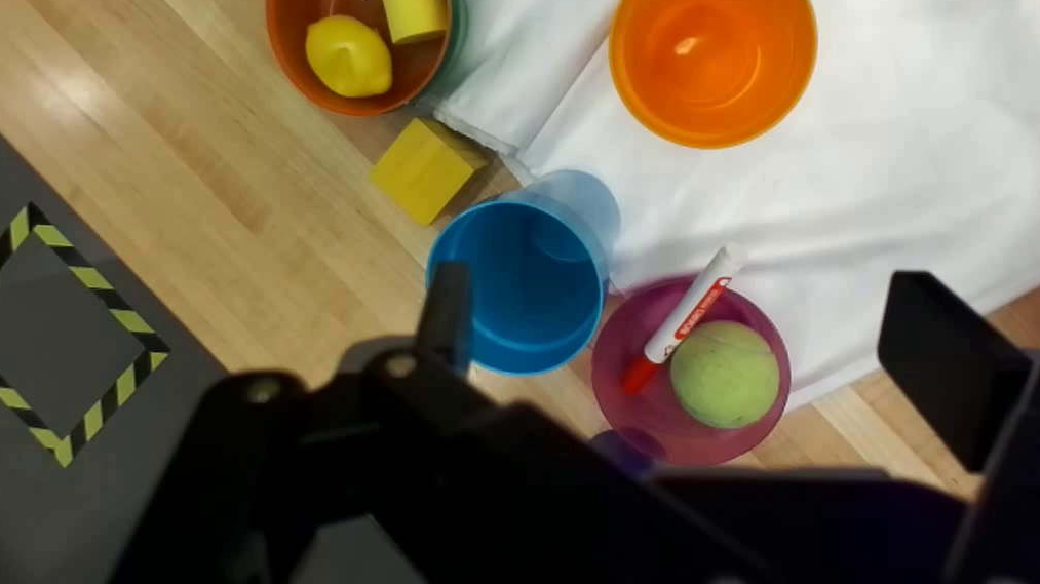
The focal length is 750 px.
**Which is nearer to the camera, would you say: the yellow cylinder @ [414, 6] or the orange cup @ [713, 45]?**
orange cup

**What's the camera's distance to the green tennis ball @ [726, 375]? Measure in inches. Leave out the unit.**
17.2

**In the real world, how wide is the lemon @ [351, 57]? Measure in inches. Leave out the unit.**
2.0

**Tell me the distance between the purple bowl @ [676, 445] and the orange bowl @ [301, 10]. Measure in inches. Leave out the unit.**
14.4

